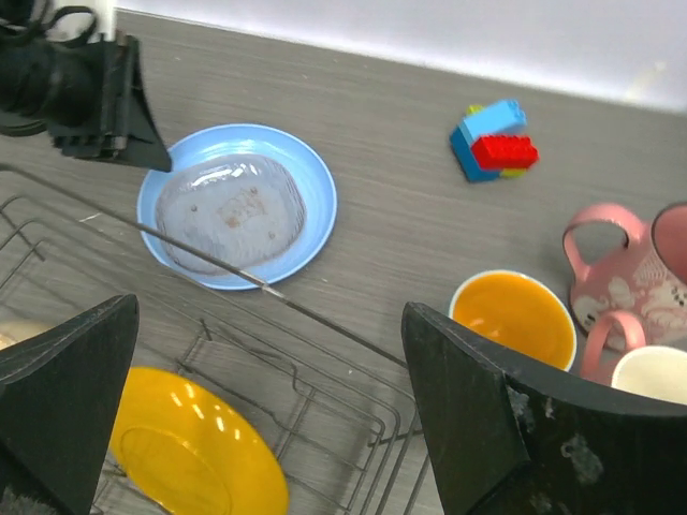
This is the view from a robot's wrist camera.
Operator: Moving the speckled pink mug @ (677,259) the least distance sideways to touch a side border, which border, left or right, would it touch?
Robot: right
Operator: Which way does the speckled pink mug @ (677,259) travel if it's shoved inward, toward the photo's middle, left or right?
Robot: left
